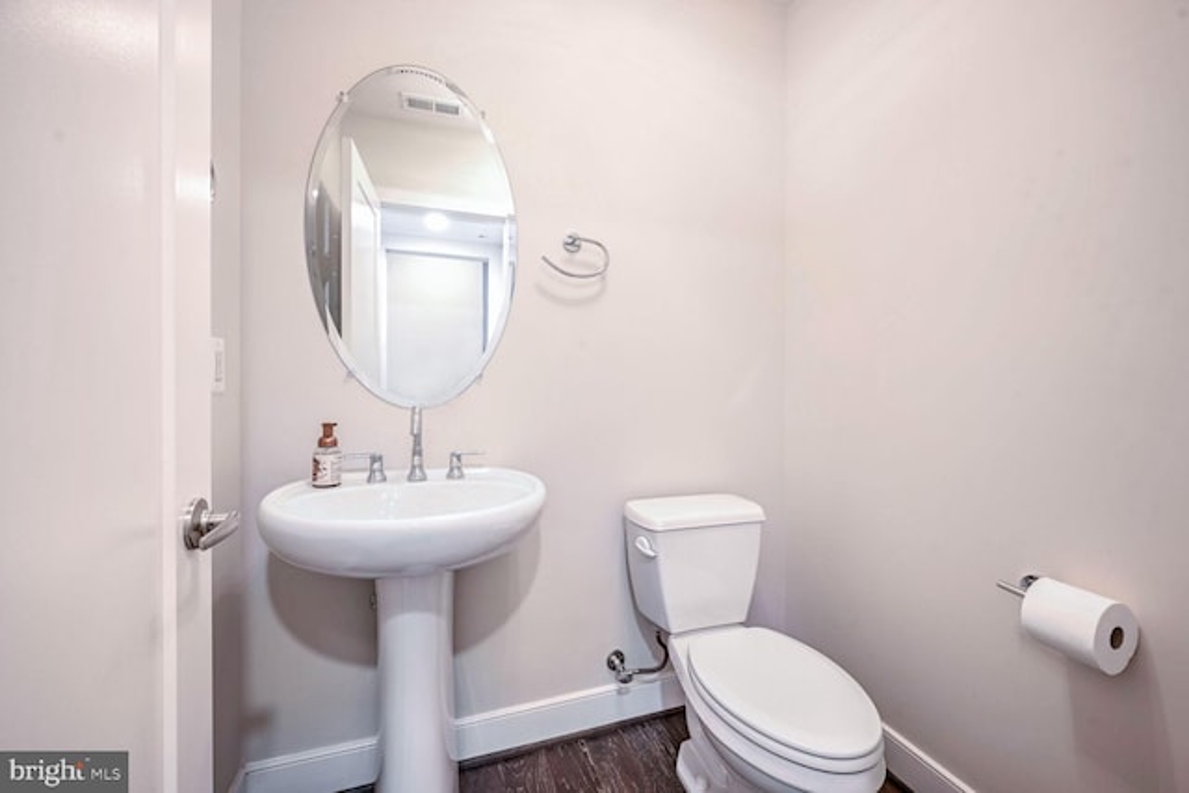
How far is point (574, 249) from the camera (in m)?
1.436
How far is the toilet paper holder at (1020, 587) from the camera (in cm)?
100.0
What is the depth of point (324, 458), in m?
1.136
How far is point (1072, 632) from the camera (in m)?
0.844
